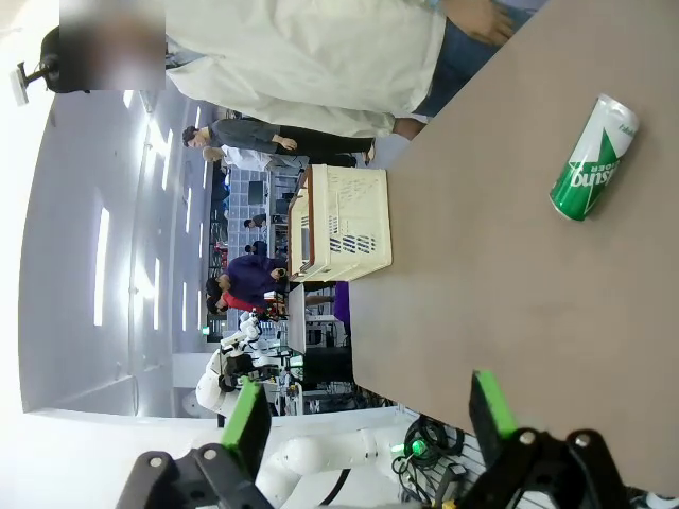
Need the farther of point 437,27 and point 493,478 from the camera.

point 437,27

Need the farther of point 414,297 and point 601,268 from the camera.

point 414,297

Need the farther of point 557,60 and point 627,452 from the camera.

point 557,60

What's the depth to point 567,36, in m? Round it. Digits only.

0.38

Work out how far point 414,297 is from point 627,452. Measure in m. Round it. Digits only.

0.66

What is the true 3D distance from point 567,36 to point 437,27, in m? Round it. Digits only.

0.33

